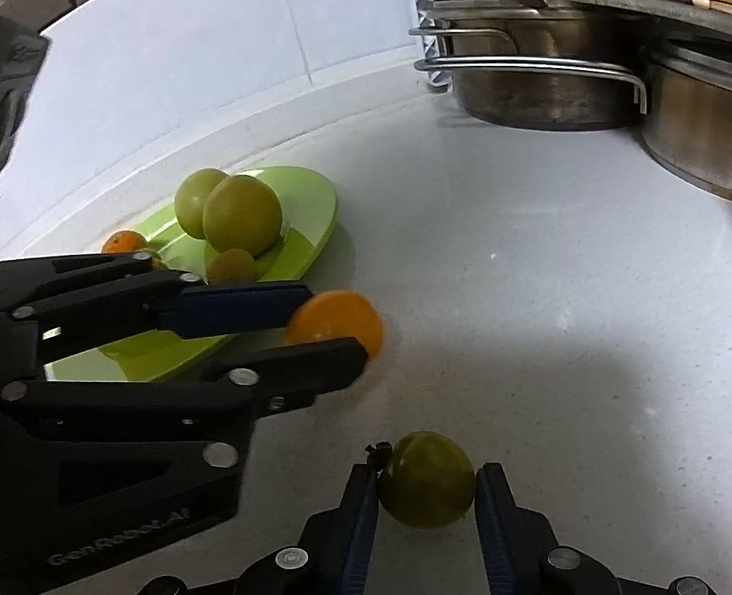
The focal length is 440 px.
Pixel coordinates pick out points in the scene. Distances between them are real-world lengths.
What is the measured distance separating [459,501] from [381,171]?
27.1cm

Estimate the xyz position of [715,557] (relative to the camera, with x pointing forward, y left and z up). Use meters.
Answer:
(0.085, -0.108, -0.079)

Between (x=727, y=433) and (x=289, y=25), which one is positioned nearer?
(x=727, y=433)

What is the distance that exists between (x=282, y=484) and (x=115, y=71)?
438 millimetres

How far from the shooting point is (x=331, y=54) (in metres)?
0.43

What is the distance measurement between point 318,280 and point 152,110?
1.057 feet

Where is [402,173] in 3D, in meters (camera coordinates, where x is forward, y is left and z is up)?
(0.317, -0.025, 0.093)

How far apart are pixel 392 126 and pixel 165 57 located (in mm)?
252

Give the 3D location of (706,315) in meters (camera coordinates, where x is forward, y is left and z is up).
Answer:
(0.154, -0.153, -0.003)

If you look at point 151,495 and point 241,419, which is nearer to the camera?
point 151,495

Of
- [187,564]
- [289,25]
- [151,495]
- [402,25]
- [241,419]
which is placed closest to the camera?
[151,495]

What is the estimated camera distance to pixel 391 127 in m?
0.40

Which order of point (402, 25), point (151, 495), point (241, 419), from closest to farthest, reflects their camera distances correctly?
point (151, 495)
point (241, 419)
point (402, 25)

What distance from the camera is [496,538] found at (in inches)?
3.02

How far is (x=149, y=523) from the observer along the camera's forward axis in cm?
6.9

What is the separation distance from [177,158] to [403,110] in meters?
0.24

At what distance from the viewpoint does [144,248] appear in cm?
29.2

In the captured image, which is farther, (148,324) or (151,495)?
(148,324)

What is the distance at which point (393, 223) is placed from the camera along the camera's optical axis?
10.47 inches

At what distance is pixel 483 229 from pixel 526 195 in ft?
0.15

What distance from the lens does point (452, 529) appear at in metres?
0.12

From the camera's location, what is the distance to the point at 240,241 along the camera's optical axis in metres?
0.25

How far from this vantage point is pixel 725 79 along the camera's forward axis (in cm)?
16.8
